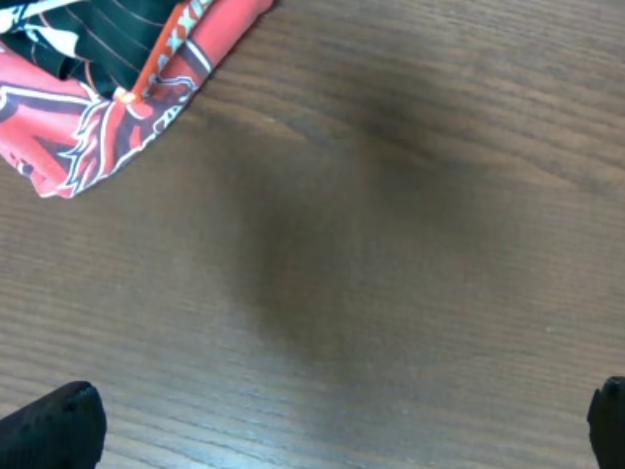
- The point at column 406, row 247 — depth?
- Around 0.284 metres.
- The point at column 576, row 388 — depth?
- Around 0.265 metres.
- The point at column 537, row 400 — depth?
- Around 0.263 metres.
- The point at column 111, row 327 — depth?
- Around 0.272 metres.
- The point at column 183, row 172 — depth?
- Around 0.293 metres.
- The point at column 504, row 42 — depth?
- Around 0.317 metres.
